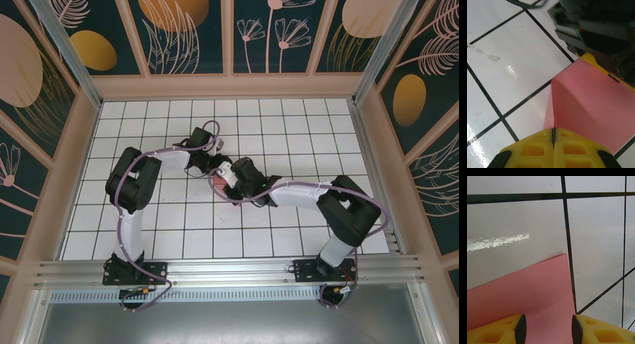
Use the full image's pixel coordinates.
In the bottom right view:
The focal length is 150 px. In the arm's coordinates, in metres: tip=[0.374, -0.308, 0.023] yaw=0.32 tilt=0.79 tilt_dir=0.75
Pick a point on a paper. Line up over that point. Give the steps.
Paper: pixel (521, 296)
Going straight down, the gripper lands at: (536, 314)
Gap right in the image ≈ -0.012 m
Gap up in the image ≈ 0.015 m
Image right, in the arm's axes = (cos(yaw), sin(yaw)) = (cos(0.32), sin(0.32)) = (0.949, 0.315)
Image up, in the arm's axes = (-sin(yaw), cos(yaw)) = (-0.315, 0.949)
Move = gap right * image right + gap up * image up = -0.012 * (0.949, 0.315) + 0.015 * (-0.315, 0.949) = (-0.016, 0.010) m
Goal = tip + move = (0.374, -0.308) + (-0.016, 0.010) = (0.358, -0.298) m
Distance to move = sqrt((-0.016)^2 + 0.010^2) = 0.019 m
Lined up before moving (within 0.02 m)? 0.019 < 0.02, so yes
